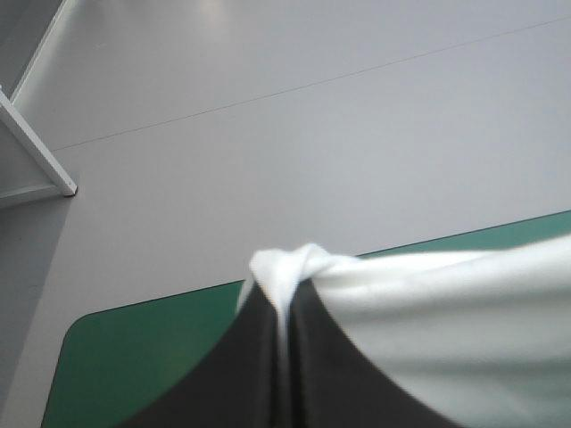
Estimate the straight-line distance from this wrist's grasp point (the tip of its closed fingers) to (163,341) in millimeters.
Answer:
487

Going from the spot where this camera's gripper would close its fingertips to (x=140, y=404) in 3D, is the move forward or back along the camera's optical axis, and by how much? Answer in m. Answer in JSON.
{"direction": "forward", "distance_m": 0.388}

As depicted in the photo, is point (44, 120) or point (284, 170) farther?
point (44, 120)

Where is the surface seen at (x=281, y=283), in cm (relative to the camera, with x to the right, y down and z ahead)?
(0.0, 2.3, 11.0)

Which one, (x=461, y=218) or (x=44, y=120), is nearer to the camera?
(x=461, y=218)

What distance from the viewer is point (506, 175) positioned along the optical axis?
0.622 m

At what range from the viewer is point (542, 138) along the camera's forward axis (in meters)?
0.654

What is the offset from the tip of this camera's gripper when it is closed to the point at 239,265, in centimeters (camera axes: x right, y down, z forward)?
(-6.0, 7.0, 48.8)

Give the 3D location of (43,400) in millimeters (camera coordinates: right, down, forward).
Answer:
(-285, 250, 533)

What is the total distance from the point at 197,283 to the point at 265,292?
1.705 ft

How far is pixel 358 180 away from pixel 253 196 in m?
0.164

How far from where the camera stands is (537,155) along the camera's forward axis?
0.635 metres

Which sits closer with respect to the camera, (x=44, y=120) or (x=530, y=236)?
(x=530, y=236)

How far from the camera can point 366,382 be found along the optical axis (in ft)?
0.230

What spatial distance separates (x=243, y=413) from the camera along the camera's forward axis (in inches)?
2.39

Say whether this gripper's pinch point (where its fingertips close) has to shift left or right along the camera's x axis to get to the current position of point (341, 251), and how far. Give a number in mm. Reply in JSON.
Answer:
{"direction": "right", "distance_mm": 78}

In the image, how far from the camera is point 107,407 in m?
0.510

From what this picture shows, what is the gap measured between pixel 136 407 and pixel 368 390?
0.519 m

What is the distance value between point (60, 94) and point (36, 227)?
0.437 metres

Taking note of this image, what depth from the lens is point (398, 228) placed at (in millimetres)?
596

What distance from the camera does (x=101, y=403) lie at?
1.694ft

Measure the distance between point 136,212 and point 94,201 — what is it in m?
0.098

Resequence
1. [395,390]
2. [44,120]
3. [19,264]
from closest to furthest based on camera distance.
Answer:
1. [395,390]
2. [19,264]
3. [44,120]

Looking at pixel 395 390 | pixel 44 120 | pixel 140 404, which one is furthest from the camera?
pixel 44 120

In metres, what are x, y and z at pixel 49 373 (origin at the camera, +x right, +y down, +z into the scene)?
(-0.290, 0.227, 0.557)

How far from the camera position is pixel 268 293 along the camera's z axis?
103 mm

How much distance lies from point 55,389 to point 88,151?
471 millimetres
